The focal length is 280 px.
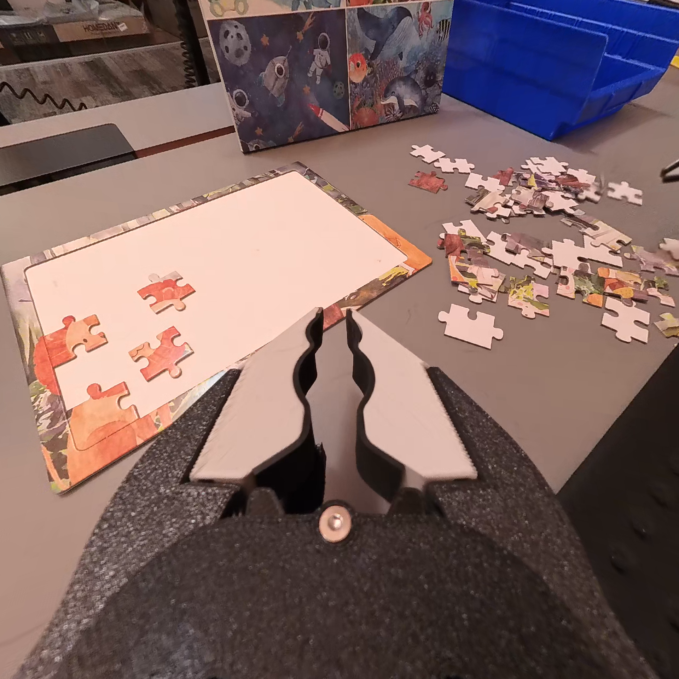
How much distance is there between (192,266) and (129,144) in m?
0.250

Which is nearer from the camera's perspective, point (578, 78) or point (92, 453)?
point (92, 453)

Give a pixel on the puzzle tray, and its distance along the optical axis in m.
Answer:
(220, 235), 0.269 m

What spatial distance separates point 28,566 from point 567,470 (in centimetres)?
28.5

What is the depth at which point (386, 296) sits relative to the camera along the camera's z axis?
0.235 m

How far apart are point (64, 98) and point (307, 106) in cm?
286.8

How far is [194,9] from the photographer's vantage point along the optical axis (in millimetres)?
2550

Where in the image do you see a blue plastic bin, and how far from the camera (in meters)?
[533, 66], 0.357 meters

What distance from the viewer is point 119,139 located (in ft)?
1.187

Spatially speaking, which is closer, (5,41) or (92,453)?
(92,453)

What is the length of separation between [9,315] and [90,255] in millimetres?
73

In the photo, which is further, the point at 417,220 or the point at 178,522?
the point at 417,220

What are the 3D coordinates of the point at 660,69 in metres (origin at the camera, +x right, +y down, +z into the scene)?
(0.445, -0.375, 0.395)

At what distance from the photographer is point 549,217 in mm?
295

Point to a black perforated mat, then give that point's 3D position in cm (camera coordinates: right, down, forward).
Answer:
[643, 477], at (15.7, 7.2, 14.7)

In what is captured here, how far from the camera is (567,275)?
246 mm

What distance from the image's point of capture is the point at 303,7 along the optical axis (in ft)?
0.963

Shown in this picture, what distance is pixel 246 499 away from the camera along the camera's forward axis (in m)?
0.062

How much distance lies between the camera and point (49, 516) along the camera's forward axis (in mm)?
148

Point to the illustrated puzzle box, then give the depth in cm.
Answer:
(330, 73), 33.8 cm

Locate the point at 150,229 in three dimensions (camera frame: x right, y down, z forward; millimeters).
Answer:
(-180, -105, 271)
